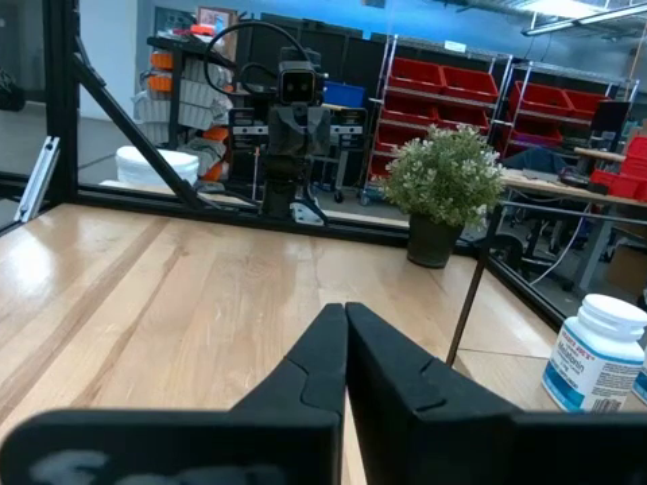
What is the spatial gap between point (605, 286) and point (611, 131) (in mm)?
1615

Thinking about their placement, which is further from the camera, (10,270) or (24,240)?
(24,240)

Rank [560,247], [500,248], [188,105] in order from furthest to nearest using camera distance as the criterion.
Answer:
[560,247], [188,105], [500,248]

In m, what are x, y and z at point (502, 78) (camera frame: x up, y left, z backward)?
(1.750, -1.897, -4.774)

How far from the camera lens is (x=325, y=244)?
73.7 centimetres

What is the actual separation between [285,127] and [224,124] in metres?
2.56

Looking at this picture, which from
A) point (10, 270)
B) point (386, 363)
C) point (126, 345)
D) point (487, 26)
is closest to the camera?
point (386, 363)

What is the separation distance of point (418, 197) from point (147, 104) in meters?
2.55

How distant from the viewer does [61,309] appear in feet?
1.36

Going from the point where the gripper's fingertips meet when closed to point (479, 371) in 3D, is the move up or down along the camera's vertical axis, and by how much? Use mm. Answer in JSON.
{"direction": "down", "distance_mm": 86}

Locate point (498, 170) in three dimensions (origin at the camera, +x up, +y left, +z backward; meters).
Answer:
(0.103, -0.249, -0.642)

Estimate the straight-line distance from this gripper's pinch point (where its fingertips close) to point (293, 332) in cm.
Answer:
35.3

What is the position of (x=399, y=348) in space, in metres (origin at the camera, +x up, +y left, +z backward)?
(-0.019, -0.013, -0.079)

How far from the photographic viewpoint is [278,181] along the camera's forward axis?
0.74 metres

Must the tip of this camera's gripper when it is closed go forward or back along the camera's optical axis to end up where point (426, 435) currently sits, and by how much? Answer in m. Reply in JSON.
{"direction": "back", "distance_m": 0.055}

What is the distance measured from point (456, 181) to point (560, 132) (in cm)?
513.5

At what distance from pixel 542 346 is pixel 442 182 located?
9.72 inches

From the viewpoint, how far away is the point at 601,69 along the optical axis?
4761mm

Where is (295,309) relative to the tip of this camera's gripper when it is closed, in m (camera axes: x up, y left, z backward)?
(-0.057, 0.037, -0.392)

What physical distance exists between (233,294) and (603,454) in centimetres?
49.3

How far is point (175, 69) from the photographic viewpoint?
8.603 feet

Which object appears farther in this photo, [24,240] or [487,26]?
[487,26]

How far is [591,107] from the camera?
4.91 meters

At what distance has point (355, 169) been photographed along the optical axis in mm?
4923

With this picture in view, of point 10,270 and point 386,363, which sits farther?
point 10,270

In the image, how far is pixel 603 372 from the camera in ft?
1.00

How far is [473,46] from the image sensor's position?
15.142ft
